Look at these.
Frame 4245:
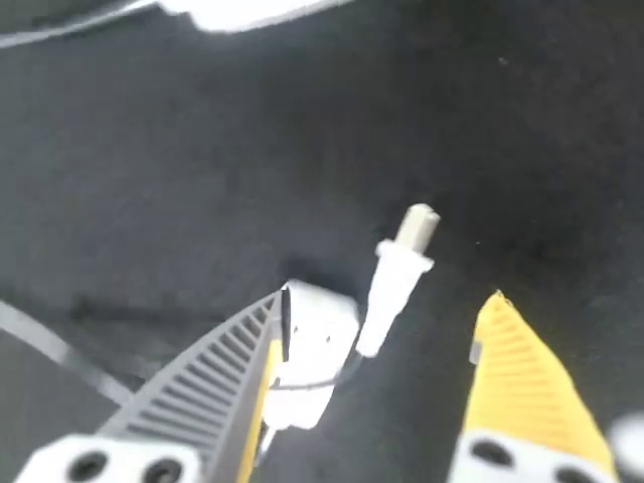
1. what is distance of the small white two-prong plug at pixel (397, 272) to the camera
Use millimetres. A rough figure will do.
158
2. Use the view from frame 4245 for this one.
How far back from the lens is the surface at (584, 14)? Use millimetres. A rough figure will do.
140
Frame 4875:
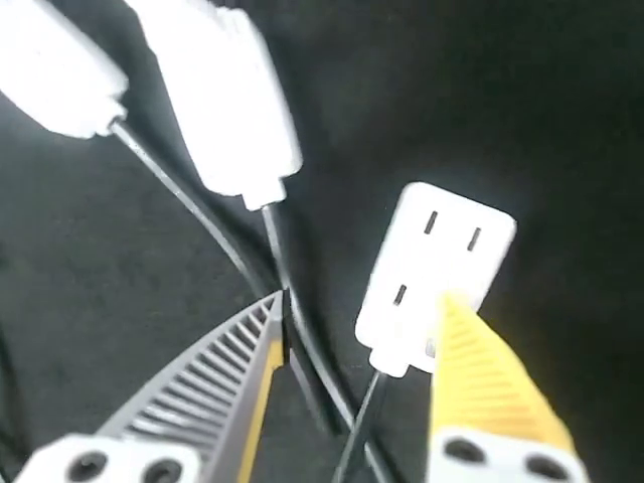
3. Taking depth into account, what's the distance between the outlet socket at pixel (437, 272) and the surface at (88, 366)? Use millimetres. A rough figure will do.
132
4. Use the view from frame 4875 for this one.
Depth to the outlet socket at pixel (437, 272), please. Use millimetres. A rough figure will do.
126
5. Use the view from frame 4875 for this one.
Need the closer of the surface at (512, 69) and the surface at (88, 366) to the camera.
surface at (512, 69)
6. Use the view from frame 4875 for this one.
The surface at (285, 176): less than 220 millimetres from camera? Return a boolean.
True
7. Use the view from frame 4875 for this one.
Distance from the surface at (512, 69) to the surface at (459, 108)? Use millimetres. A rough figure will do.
18
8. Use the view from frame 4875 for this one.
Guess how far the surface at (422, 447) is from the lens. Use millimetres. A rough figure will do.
147
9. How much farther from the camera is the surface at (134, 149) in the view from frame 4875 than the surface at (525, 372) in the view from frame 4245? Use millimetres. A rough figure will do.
62
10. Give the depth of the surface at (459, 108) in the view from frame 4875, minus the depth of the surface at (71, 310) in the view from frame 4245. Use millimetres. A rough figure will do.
-45
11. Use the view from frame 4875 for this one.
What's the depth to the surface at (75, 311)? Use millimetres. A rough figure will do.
171
